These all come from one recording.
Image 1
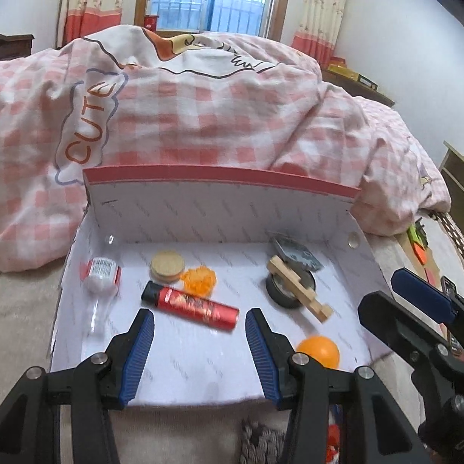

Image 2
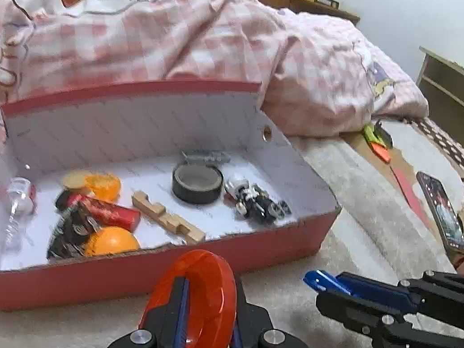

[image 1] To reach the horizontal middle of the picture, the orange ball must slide left.
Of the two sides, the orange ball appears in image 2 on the left.
